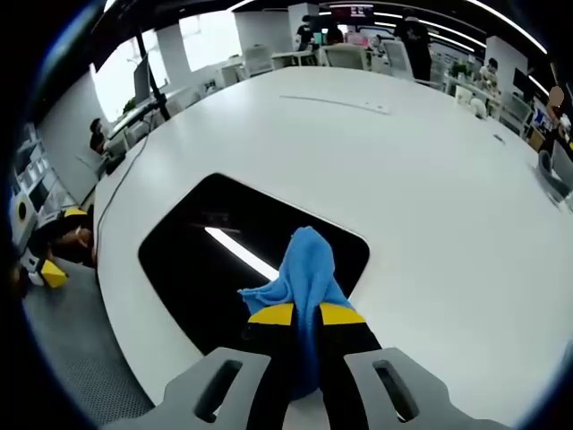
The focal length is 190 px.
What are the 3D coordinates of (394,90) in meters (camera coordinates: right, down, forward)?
(0.312, -0.412, 0.445)

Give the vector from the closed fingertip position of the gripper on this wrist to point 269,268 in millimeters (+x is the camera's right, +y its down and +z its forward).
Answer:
(-33, -17, 16)

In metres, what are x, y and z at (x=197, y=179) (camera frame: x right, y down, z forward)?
(-0.141, -0.056, 0.237)

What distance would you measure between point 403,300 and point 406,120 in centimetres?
34.5

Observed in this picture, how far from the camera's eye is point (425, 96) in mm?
437

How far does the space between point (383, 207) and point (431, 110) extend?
16.82 inches

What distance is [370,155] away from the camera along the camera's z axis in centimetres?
22.5

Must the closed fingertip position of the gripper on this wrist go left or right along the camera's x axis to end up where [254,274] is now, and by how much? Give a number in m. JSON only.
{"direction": "left", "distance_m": 0.045}

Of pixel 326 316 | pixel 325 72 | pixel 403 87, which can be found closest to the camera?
pixel 326 316

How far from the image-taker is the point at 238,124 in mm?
338

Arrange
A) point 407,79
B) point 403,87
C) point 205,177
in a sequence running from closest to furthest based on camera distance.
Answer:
point 205,177, point 403,87, point 407,79

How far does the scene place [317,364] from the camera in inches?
3.11

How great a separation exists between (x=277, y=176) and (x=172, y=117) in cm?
67.0

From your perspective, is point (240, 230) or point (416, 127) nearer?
point (240, 230)

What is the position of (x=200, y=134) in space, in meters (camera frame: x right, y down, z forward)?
(-0.211, -0.183, 0.342)

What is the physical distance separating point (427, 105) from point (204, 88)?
4.853 meters

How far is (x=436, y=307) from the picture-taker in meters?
0.108

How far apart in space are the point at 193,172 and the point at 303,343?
0.268m

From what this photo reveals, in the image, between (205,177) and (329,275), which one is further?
(205,177)

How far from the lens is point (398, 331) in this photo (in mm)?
104

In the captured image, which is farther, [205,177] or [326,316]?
[205,177]

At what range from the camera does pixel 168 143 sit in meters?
0.357

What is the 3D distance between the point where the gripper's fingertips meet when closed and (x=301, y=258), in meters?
0.033

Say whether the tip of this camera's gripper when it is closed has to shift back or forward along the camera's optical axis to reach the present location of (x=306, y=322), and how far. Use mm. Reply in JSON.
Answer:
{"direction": "back", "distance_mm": 33}

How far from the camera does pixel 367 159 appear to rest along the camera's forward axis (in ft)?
0.726

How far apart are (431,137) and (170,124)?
74.0 cm

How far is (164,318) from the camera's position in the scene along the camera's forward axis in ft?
0.406
